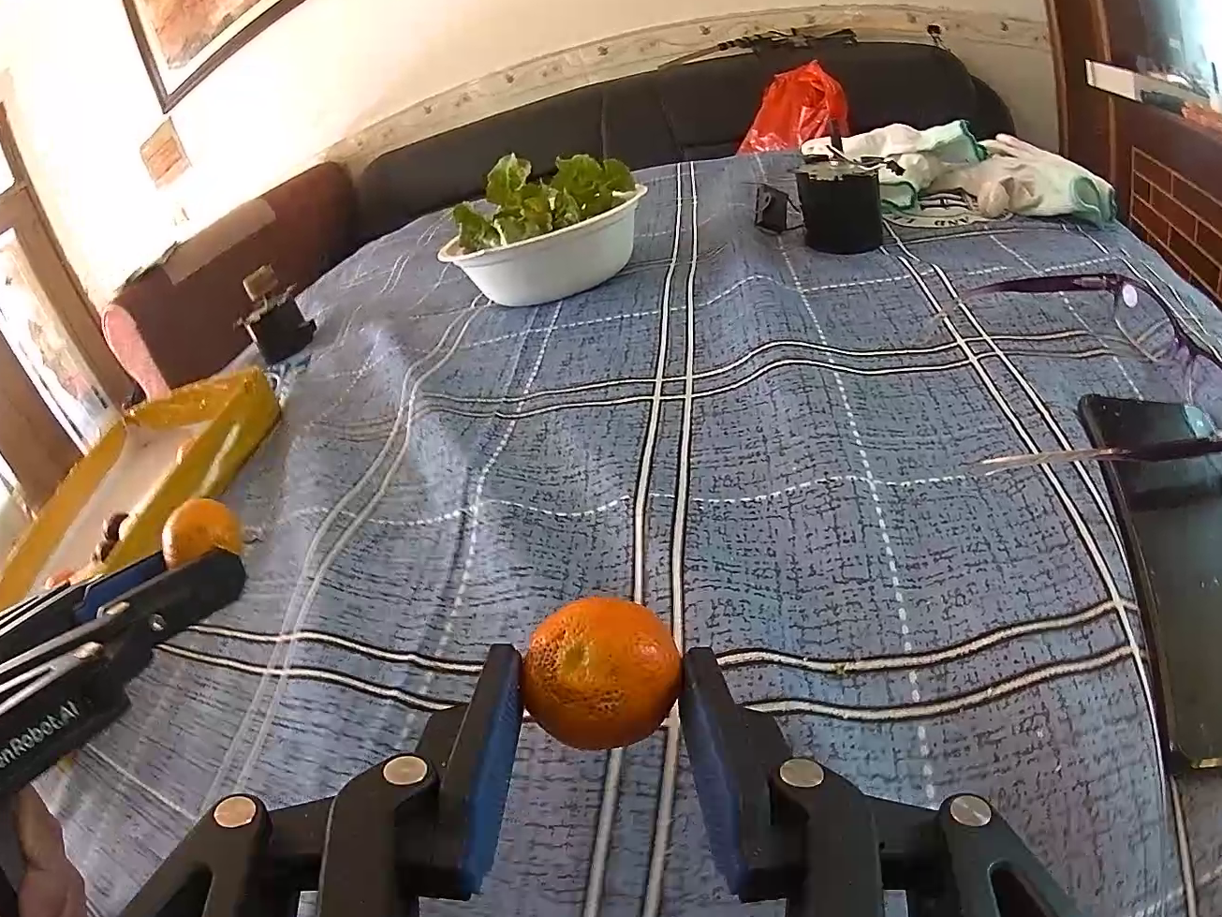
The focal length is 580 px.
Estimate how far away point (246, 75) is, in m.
1.362
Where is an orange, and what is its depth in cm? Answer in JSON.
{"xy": [601, 671], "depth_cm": 10.9}
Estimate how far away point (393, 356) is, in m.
0.378
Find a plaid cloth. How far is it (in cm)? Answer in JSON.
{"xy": [736, 438], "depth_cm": 22.6}
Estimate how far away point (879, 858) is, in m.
0.064
